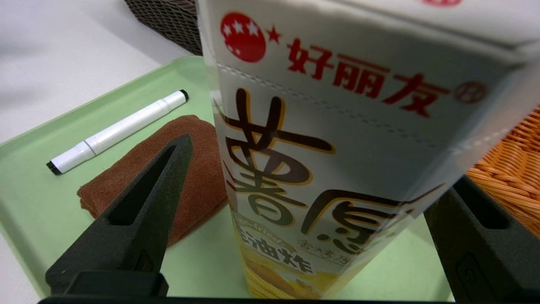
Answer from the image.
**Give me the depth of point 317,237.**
approx. 7.8 cm

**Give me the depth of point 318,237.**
approx. 7.7 cm

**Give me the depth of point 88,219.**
approx. 23.3 cm

